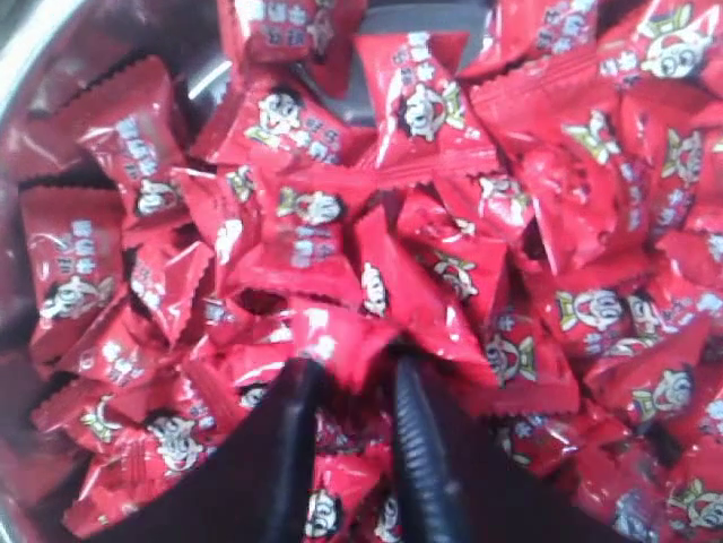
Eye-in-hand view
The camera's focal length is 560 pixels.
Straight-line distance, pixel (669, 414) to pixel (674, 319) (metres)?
It's about 0.022 m.
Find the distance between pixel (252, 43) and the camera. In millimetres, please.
122 mm or so.
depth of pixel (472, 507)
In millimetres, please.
Close to 66 mm.
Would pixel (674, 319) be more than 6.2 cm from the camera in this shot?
Yes
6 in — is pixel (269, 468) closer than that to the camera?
Yes
